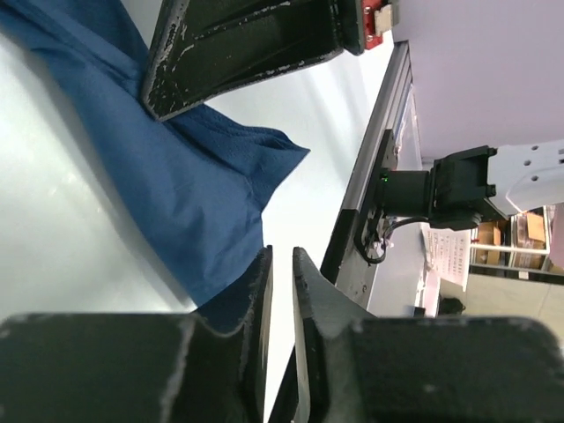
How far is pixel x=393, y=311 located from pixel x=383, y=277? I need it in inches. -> about 4.4 inches
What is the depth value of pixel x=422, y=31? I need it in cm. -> about 58.5 centimetres
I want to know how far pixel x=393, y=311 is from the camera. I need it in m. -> about 0.608 metres
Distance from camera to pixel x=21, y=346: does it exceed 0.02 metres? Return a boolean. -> true
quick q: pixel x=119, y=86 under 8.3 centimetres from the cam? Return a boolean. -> false
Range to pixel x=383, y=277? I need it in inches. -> about 21.1 inches
